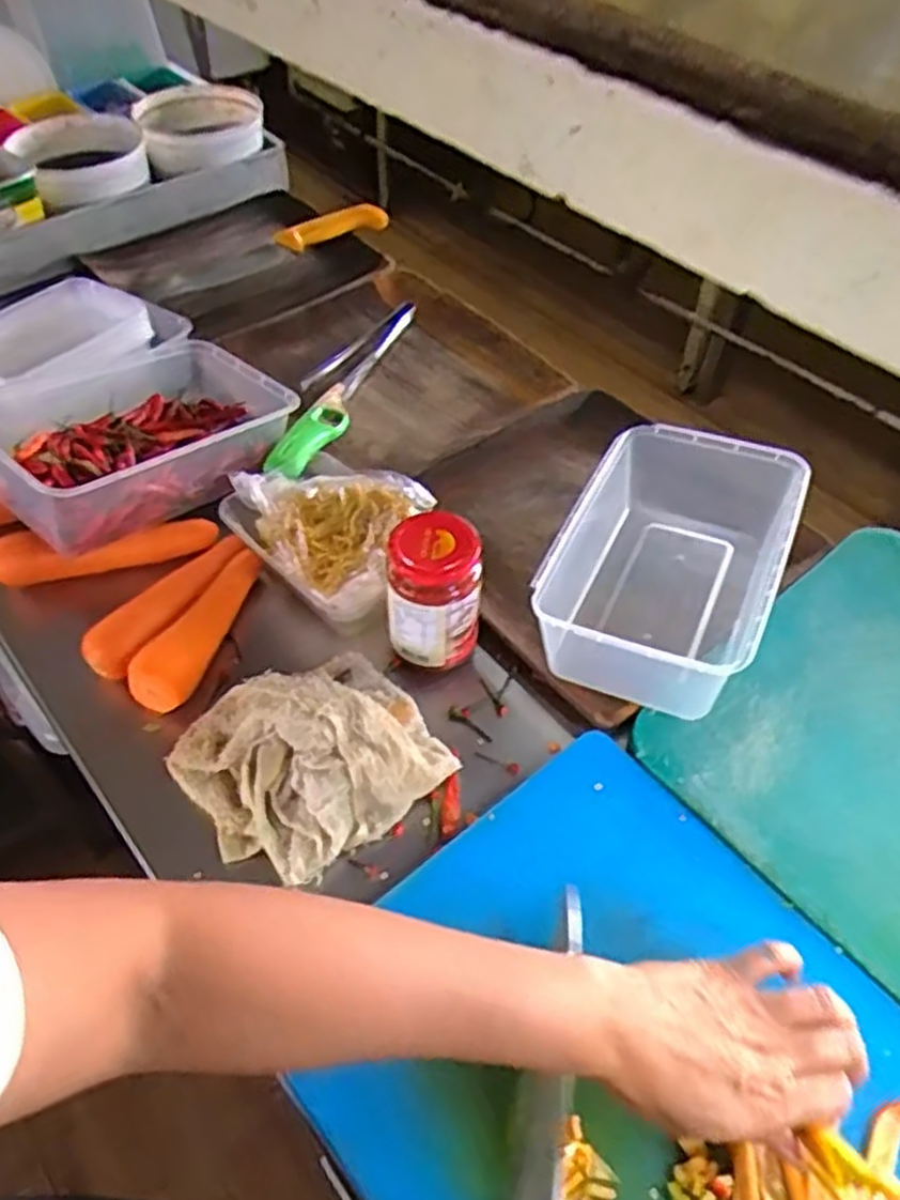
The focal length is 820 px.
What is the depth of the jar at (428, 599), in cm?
62.6
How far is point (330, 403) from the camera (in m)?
0.818
